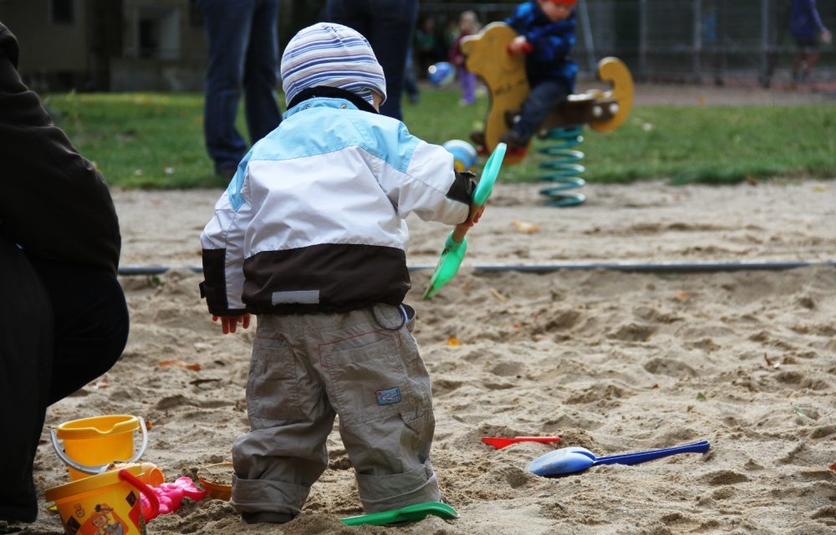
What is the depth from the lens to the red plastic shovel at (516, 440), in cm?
622.7
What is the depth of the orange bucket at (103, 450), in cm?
502.0
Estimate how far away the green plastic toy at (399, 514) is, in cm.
500.4
